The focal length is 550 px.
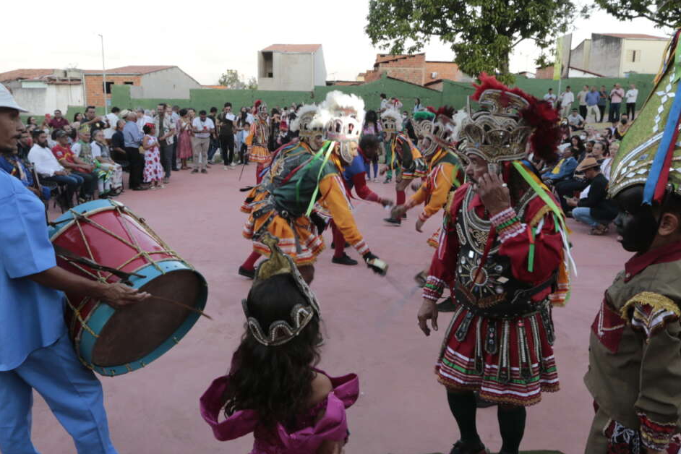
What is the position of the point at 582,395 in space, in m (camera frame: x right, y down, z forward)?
(1.82, 1.26, 4.14)

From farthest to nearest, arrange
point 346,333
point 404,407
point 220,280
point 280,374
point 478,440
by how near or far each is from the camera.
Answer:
point 220,280, point 346,333, point 404,407, point 478,440, point 280,374

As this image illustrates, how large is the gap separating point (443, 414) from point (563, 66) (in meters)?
32.1

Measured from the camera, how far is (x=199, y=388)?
13.9 ft

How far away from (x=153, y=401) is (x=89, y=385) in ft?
4.42

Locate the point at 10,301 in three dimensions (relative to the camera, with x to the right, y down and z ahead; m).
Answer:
(-1.47, 0.33, 2.45)

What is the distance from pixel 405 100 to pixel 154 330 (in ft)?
80.0

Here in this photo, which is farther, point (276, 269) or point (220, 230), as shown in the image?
point (220, 230)

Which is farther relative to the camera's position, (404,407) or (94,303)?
(404,407)

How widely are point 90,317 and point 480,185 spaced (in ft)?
6.28

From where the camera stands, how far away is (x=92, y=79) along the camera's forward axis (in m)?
38.4

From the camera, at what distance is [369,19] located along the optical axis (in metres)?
21.8

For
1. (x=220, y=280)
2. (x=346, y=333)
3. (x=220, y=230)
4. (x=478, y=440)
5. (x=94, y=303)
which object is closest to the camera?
(x=94, y=303)

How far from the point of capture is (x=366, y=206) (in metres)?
11.5

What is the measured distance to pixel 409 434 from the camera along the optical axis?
366 cm

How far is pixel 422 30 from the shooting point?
66.9 ft

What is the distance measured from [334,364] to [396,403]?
742 mm

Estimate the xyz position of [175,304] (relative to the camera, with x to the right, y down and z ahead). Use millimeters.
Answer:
(-842, 393, 2805)

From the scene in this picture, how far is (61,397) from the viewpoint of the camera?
270 cm

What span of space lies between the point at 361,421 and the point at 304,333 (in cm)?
207

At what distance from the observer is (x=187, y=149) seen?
56.3ft

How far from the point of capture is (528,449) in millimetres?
3500

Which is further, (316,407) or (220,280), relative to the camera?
(220,280)
